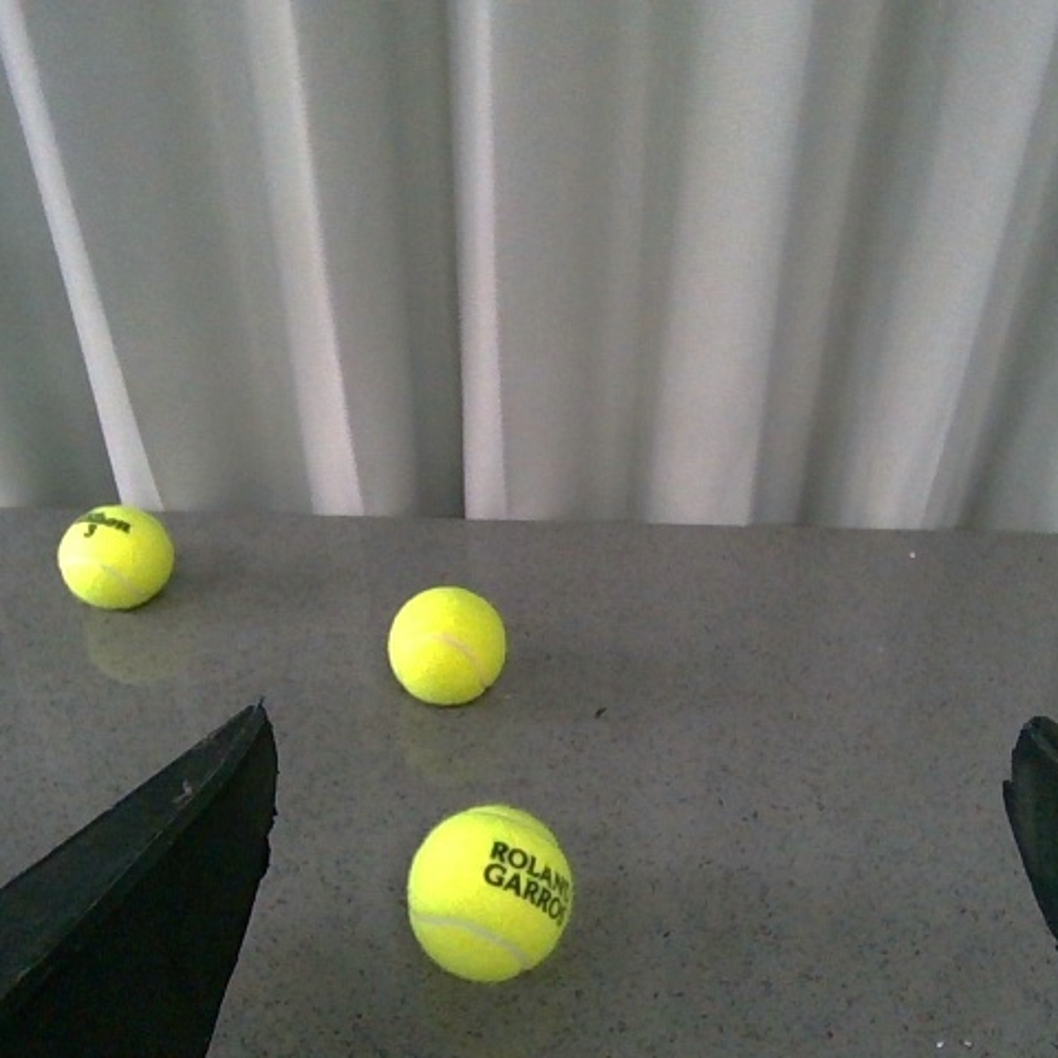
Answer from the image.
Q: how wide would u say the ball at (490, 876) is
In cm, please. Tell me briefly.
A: The estimated width of the ball at (490, 876) is 6.5 centimeters.
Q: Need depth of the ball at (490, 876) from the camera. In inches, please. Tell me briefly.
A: The depth of the ball at (490, 876) is 13.4 inches.
